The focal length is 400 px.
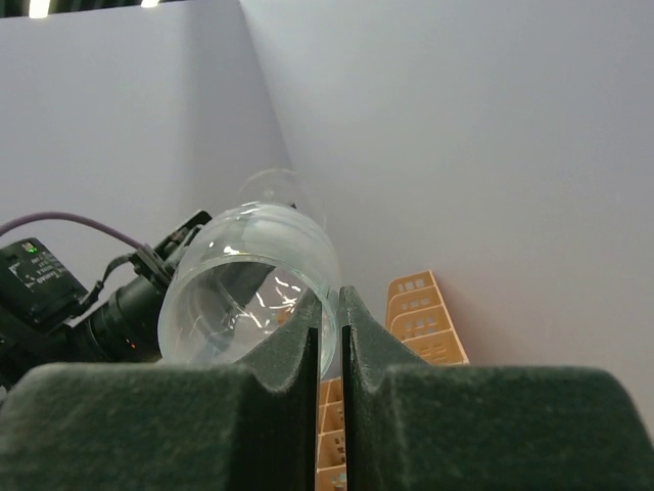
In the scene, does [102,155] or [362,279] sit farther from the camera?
[362,279]

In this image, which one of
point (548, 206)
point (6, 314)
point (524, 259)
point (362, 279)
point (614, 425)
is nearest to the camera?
point (614, 425)

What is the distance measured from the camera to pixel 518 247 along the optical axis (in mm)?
609

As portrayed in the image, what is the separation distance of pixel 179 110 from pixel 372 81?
0.41 meters

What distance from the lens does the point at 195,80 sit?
2.747 feet

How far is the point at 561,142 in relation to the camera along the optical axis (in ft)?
1.66

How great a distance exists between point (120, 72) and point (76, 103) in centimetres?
10.3

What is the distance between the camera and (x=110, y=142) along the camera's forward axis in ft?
2.47

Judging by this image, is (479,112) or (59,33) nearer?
(479,112)

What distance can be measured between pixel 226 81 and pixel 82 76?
27.4cm

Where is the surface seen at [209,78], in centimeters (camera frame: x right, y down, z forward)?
(-26.5, -36.9, 85.3)

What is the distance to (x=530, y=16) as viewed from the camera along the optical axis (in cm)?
47.3

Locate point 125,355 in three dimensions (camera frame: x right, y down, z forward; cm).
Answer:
(-14.2, 7.1, 27.1)

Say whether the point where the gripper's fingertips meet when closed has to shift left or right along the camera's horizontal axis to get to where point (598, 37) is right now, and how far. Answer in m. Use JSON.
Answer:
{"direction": "right", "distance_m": 0.290}

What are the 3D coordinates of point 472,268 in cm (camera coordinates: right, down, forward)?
(24.0, 3.0, 69.2)

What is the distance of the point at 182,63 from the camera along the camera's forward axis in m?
0.82

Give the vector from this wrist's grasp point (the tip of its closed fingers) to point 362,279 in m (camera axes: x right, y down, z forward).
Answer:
(0.068, 0.052, 0.796)

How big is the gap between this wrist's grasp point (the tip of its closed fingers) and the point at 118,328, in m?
0.19

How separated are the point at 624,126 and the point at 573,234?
15.1 centimetres

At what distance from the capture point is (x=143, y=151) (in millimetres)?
786

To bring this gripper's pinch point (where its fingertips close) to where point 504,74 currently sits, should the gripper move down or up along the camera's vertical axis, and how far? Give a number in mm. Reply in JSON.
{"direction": "up", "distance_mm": 248}

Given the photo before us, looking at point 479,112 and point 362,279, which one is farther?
point 362,279

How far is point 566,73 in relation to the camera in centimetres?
46.9

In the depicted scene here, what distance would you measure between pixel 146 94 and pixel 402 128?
0.51m

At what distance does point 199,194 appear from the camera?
33.43 inches

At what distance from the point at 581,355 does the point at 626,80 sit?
1.259 ft

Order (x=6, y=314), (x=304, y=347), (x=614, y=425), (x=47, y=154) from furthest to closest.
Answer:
(x=47, y=154) → (x=6, y=314) → (x=304, y=347) → (x=614, y=425)
